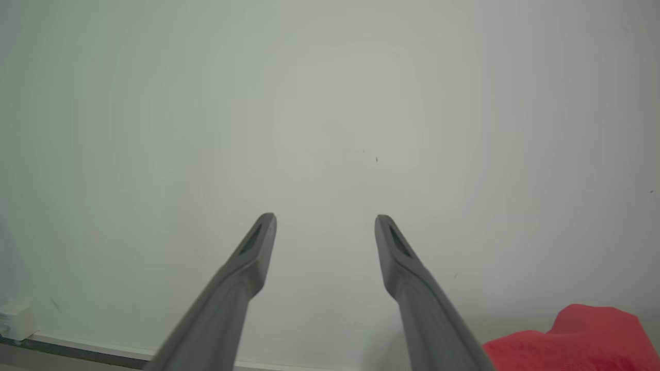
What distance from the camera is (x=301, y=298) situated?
58.9 cm

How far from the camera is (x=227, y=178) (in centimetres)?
53.8

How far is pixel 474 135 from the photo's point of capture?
46.8cm

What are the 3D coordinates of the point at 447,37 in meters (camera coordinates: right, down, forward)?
(0.210, -0.293, 0.432)

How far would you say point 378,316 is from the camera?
58.1 centimetres

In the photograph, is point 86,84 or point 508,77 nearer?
point 508,77

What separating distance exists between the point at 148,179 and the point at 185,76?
24.1cm

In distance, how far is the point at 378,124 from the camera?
1.581 feet

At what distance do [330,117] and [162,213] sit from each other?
0.436m

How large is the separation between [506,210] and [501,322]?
265 millimetres

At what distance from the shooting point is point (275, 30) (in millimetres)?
459

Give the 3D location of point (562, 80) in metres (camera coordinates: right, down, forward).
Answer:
(0.418, -0.222, 0.425)

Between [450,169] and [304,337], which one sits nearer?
[450,169]

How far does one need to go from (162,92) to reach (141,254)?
38.2 cm

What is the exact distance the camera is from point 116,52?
0.497 m

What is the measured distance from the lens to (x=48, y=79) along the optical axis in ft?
1.720

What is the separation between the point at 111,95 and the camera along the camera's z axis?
1.705 feet

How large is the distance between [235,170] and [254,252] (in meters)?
0.484

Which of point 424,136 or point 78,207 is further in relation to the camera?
point 78,207

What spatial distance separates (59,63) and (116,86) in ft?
0.502

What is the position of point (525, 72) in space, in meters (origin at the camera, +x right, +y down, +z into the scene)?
(0.351, -0.234, 0.431)
